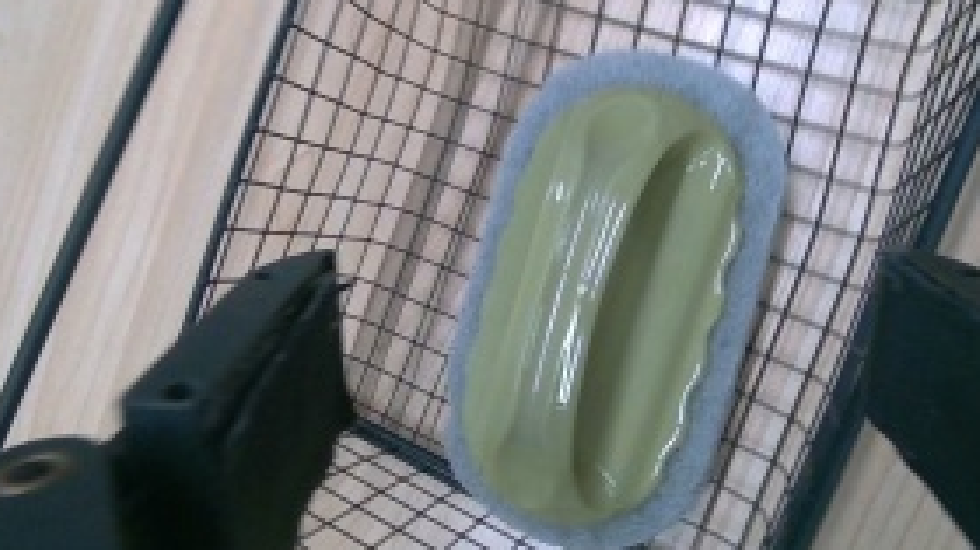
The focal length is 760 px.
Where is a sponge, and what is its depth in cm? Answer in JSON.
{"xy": [635, 211], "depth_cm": 18.7}
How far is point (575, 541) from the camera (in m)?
0.201
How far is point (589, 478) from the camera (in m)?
0.192
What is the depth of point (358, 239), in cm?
25.7
